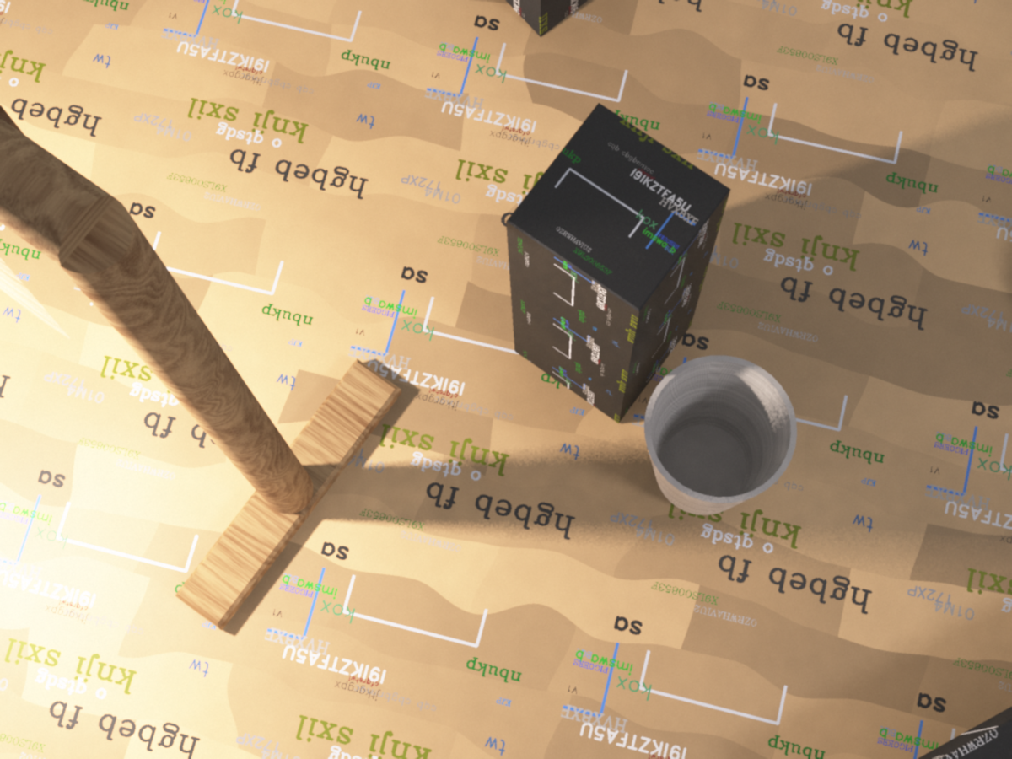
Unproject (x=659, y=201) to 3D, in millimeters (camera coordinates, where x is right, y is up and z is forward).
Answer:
(67, 77, 690)

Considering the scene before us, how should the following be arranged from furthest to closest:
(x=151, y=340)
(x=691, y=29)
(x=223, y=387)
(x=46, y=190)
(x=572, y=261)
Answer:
(x=691, y=29) → (x=572, y=261) → (x=223, y=387) → (x=151, y=340) → (x=46, y=190)

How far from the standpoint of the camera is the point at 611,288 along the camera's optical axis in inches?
26.77

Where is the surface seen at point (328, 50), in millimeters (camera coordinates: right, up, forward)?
(-104, 194, 934)

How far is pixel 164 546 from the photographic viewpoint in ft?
2.812

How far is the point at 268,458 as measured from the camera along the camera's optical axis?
73.5 cm

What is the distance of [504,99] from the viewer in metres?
0.923

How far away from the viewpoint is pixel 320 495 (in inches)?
33.63

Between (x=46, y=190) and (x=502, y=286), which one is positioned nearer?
(x=46, y=190)

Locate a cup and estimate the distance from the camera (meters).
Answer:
(718, 433), 0.862 meters

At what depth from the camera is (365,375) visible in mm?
868

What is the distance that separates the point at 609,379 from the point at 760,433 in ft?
0.288

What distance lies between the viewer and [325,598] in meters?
0.848

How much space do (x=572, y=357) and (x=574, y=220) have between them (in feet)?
0.452

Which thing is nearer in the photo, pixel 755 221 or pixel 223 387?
pixel 223 387

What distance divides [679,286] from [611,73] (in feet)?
0.756

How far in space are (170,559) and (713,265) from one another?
1.115ft

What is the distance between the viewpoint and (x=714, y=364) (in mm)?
788
